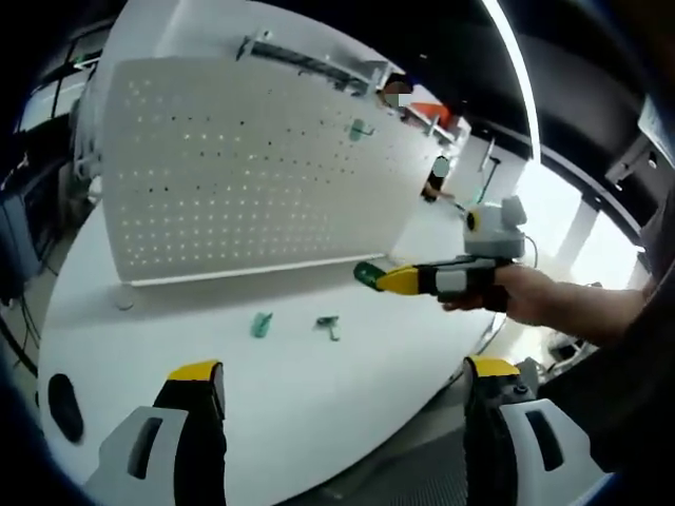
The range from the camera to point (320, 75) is 7.2 ft.
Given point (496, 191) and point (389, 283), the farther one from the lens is point (496, 191).
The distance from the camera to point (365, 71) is 7.3 ft.
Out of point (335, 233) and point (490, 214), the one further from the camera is point (335, 233).
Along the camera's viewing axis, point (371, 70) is 7.0 ft out.
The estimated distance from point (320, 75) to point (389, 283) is 10.2 ft.
